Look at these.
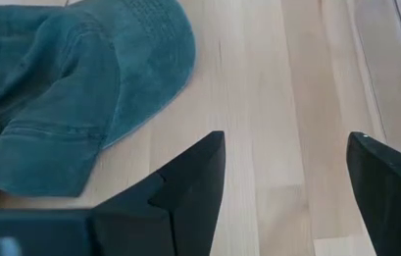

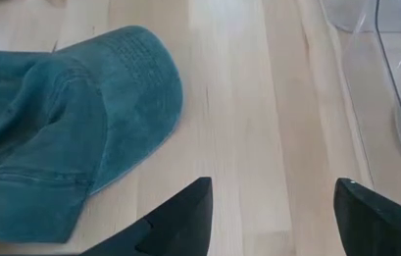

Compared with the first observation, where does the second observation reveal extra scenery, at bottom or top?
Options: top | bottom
top
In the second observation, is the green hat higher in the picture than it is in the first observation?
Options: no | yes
no
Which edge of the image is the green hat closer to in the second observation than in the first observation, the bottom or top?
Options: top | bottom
bottom
